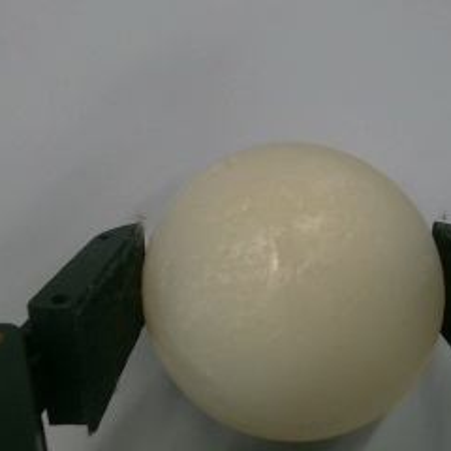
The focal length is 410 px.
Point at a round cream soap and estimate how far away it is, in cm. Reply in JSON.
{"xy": [292, 288], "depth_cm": 7.3}
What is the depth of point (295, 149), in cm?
8.9
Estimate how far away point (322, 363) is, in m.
0.07
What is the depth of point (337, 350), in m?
0.07
